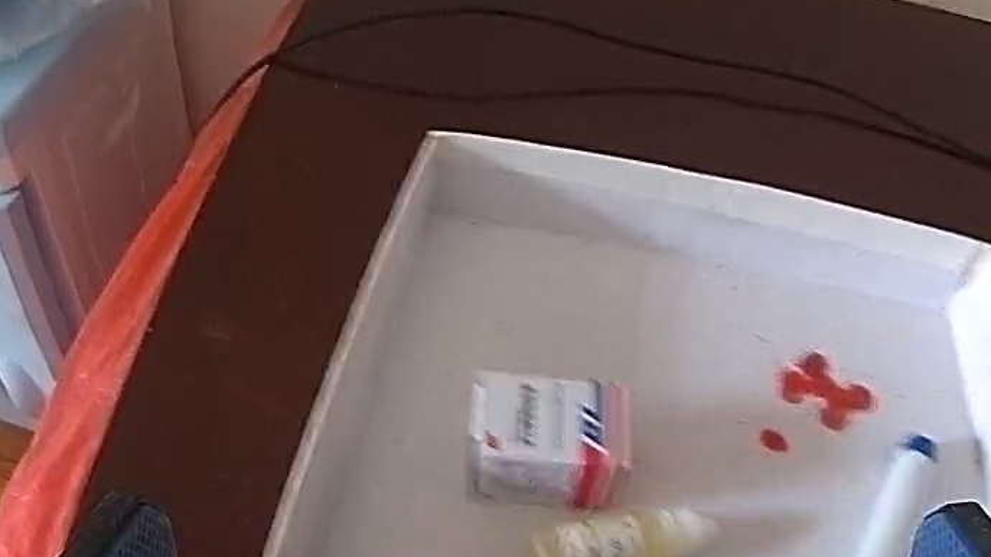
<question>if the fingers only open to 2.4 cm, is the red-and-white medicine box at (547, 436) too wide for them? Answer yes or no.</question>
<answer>yes</answer>
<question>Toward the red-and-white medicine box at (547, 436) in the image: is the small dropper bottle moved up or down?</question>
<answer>up</answer>
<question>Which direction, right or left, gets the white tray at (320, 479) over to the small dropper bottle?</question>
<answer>right</answer>
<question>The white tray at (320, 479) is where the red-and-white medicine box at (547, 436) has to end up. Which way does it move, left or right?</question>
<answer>left</answer>
